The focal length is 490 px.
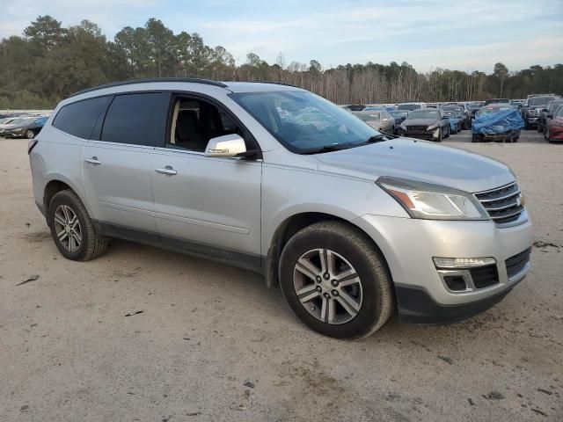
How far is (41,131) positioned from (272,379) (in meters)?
4.17

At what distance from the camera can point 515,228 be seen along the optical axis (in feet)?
10.7

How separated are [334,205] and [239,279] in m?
1.79

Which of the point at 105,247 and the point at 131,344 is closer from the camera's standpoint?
the point at 131,344

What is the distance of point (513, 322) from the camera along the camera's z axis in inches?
142

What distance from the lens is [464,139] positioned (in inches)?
939

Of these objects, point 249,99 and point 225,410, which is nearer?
point 225,410

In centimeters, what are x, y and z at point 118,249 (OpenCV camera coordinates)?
(-192, 45, 572)

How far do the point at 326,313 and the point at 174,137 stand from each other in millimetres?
2042

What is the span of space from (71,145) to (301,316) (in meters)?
3.13

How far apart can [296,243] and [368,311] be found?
0.68m

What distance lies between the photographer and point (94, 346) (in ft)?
11.3

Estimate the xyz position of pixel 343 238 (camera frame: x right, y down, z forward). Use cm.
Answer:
(41, 18, 320)

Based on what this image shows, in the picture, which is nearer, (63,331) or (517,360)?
(517,360)

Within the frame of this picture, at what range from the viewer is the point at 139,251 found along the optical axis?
564 centimetres

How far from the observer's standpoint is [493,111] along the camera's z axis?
2200 centimetres

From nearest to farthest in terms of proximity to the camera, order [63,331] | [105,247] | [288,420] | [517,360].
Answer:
[288,420] < [517,360] < [63,331] < [105,247]

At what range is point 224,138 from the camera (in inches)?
140

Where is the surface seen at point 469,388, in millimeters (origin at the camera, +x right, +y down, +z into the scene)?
(1097, 1035, 2842)

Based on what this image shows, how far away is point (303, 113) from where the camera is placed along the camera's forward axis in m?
4.25

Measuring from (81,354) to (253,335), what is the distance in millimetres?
1190

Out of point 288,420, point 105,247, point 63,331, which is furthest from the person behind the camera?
point 105,247

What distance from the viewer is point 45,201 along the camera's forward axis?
547 cm
